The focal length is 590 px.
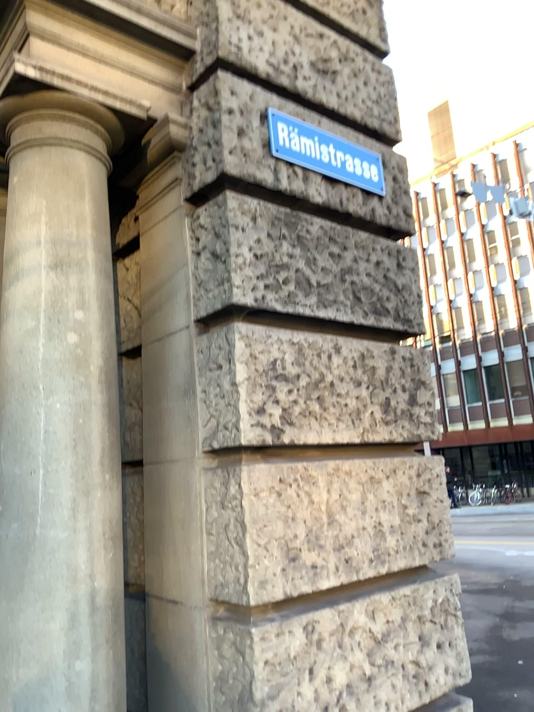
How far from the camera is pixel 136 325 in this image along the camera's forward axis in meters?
2.57

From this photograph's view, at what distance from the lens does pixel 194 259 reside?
230 centimetres

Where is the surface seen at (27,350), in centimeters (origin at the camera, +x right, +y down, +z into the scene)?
(-78, 1, 193)

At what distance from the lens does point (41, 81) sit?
6.84ft

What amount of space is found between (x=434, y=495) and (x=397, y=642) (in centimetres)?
64

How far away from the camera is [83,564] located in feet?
6.00

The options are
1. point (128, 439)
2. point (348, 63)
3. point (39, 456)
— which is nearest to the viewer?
point (39, 456)

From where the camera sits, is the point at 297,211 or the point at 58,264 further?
the point at 297,211

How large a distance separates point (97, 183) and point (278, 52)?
1.03m

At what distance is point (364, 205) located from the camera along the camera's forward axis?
2.69m

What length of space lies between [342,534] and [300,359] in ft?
2.22

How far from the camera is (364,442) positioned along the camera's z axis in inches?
95.7

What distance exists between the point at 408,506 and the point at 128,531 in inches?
46.8

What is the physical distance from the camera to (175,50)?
2.47 m

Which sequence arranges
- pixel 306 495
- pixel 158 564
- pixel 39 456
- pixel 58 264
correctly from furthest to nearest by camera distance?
1. pixel 158 564
2. pixel 306 495
3. pixel 58 264
4. pixel 39 456

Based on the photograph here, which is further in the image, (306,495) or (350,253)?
(350,253)

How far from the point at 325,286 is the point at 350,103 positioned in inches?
39.4

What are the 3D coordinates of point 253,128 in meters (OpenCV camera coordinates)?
(-0.05, -0.88, 2.35)

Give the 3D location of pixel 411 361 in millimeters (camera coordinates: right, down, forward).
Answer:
(667, 60, 2695)

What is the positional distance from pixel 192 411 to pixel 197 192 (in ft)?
2.84

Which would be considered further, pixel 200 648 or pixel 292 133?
pixel 292 133

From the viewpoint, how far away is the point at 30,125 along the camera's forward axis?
2.12 m

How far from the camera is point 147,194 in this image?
2598 mm
